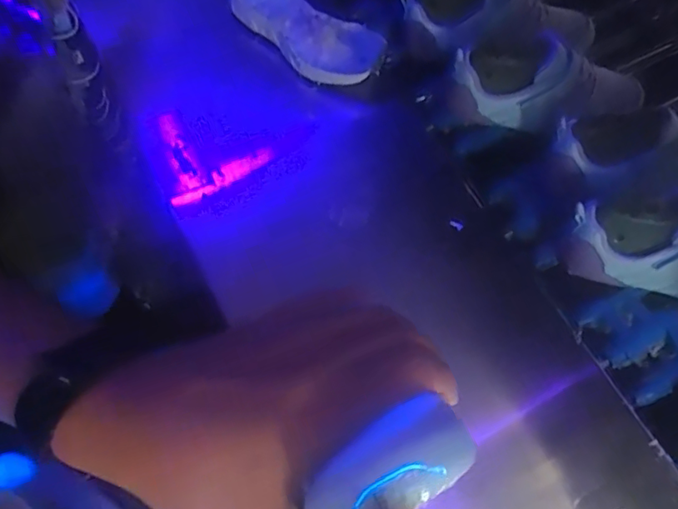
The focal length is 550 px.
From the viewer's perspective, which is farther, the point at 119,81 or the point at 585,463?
the point at 119,81

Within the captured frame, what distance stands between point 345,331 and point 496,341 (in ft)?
1.201

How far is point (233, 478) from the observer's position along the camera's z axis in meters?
0.221

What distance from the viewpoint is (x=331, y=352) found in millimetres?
241

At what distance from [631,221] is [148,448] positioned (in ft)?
1.262

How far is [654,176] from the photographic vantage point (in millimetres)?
468

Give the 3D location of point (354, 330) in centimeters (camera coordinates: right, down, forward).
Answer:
(0.8, 3.5, 25.5)

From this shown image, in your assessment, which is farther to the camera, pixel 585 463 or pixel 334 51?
pixel 334 51

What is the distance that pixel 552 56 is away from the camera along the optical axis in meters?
0.482

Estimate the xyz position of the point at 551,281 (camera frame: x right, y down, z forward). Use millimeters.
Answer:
(197, 25, 496)

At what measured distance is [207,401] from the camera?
225 millimetres

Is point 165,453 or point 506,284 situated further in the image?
point 506,284

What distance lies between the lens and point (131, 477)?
222 millimetres

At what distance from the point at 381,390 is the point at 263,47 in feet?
1.427

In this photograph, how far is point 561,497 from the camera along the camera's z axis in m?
0.381

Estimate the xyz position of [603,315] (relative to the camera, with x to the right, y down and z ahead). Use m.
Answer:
(0.237, 0.054, 0.478)

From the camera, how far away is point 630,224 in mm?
429

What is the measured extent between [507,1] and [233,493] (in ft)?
1.659

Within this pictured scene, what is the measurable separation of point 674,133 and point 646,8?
284mm

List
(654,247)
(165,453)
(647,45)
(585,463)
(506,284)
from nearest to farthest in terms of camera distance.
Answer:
1. (165,453)
2. (585,463)
3. (654,247)
4. (506,284)
5. (647,45)

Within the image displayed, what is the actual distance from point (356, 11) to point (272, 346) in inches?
19.68

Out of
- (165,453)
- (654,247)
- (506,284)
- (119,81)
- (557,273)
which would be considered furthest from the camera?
(119,81)

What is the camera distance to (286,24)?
548 mm
